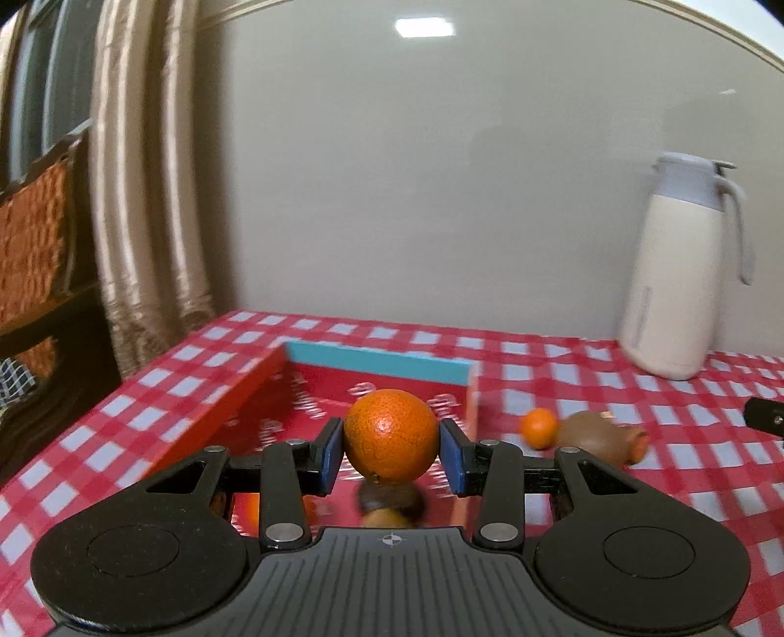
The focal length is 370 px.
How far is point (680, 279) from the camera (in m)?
0.31
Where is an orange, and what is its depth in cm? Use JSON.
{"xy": [390, 429], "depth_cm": 13.1}
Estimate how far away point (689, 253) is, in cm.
29.1
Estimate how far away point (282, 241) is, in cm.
55.1
